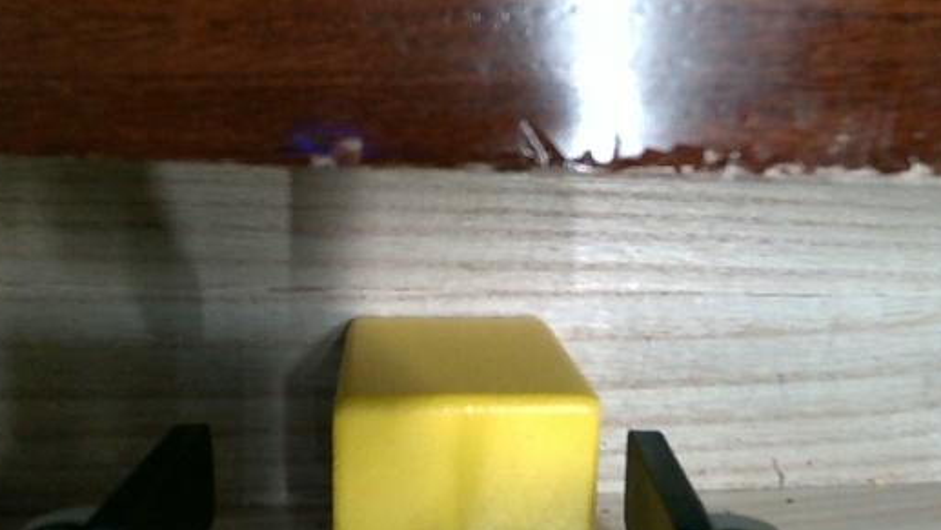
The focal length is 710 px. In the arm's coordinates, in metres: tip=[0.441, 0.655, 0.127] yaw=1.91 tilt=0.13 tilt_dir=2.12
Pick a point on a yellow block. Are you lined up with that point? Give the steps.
Yellow block: at (465, 416)
Where the gripper would land: (426, 447)
Offset right in the image ~ 0.005 m
Offset up in the image ~ 0.023 m
Image right, in the arm's axes = (cos(yaw), sin(yaw)) = (cos(1.91), sin(1.91)) = (-0.333, 0.943)
Image up, in the arm's axes = (-sin(yaw), cos(yaw)) = (-0.943, -0.333)
Move = offset right * image right + offset up * image up = 0.005 * (-0.333, 0.943) + 0.023 * (-0.943, -0.333) = (-0.023, -0.003) m
Goal = tip + move = (0.441, 0.655) + (-0.023, -0.003) = (0.418, 0.652) m
Distance to move = sqrt((-0.023)**2 + (-0.003)**2) = 0.023 m
Lined up (within 0.02 m)? 0.023 >= 0.02, so no
